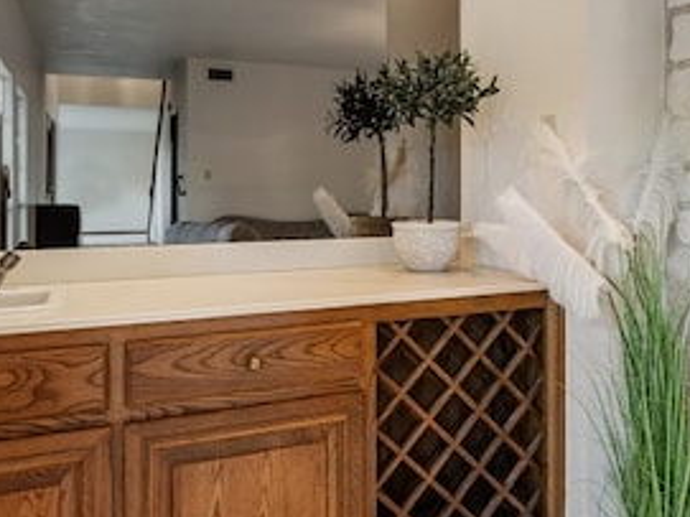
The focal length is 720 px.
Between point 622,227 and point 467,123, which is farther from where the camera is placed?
point 467,123

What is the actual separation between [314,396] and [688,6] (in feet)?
5.05

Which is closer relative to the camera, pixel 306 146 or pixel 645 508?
pixel 645 508

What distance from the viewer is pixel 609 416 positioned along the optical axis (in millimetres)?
2133

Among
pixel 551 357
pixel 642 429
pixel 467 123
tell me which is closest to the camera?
pixel 642 429

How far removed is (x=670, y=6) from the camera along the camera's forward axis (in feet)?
6.73

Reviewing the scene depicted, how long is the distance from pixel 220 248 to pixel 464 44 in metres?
1.14

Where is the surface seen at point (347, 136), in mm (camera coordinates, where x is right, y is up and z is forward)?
(16, 443, 2537)

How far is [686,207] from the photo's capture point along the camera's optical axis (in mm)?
2054

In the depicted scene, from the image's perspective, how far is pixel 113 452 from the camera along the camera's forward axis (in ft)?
5.64

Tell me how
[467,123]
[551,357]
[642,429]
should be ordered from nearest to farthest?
[642,429]
[551,357]
[467,123]

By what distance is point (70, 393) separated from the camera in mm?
1669

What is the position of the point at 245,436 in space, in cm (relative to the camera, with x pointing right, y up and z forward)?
(-24, -43, 184)

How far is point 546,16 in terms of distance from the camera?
2153 millimetres

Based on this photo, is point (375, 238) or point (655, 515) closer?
point (655, 515)

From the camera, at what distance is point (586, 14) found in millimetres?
1991

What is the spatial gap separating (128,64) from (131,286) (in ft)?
2.30

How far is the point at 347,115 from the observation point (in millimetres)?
2529

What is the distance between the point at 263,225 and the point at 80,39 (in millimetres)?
826

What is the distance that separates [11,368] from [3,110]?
3.08ft

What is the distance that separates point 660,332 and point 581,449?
1.80ft

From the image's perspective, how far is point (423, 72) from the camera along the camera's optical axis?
239cm

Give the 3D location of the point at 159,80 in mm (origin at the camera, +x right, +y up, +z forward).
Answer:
(-598, 588, 2340)
